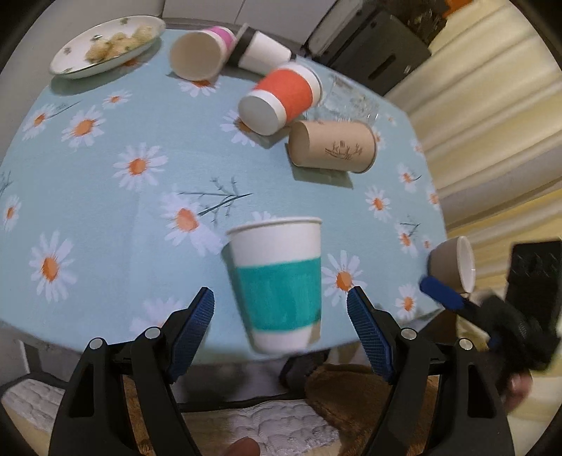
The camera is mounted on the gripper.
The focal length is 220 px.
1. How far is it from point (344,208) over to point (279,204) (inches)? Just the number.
3.4
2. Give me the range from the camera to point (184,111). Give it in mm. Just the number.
202
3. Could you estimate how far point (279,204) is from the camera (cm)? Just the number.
22.2
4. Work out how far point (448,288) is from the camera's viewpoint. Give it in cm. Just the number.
16.3
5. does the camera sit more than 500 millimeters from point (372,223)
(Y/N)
N
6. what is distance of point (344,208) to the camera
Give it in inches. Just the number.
10.2
